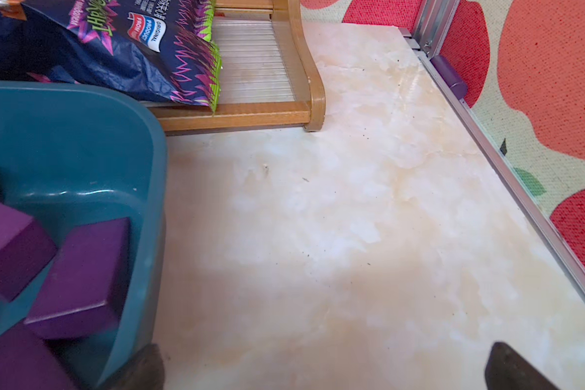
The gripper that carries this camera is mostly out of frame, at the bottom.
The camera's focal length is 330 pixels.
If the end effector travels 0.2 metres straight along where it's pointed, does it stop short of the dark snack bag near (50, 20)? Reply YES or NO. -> NO.
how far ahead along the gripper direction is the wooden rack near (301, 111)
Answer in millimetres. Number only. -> 174
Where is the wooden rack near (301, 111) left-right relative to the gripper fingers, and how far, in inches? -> 0.7 left
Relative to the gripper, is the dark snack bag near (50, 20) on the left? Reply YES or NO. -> YES.
